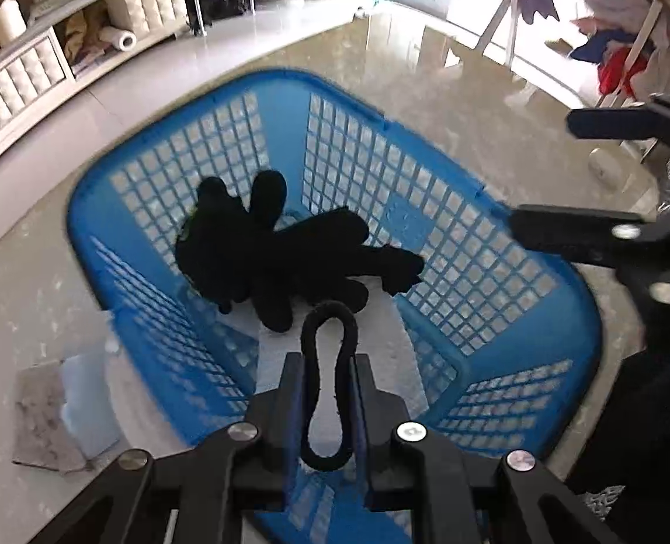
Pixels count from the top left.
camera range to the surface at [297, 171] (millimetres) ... 274
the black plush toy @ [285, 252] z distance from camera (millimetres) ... 195
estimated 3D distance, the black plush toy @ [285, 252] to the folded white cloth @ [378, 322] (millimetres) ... 71
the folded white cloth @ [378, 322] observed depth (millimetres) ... 216
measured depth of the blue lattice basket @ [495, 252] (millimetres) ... 179
